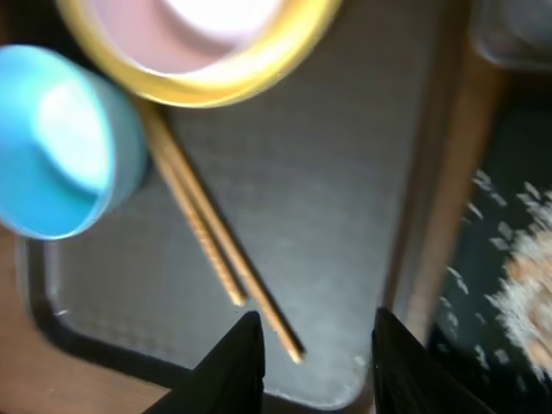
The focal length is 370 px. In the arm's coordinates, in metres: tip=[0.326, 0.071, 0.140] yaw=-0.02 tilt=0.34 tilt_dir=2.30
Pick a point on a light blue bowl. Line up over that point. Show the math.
Light blue bowl: at (50, 143)
Going straight down, the gripper lands at: (367, 219)
Error right in the image: about -0.243 m
Error up in the image: about 0.046 m
Image right, in the arm's axes = (cos(yaw), sin(yaw)) = (cos(-0.02), sin(-0.02)) = (1.000, -0.020)
Image up, in the arm's axes = (-sin(yaw), cos(yaw)) = (0.020, 1.000)
Move = error right * image right + error up * image up = -0.243 * (1.000, -0.020) + 0.046 * (0.020, 1.000) = (-0.242, 0.051) m
Target = tip + move = (0.326, 0.071) + (-0.242, 0.051) = (0.084, 0.122) m
Distance to move = sqrt((-0.242)^2 + 0.051^2) = 0.247 m
Already lined up (within 0.02 m)? 0.247 >= 0.02, so no
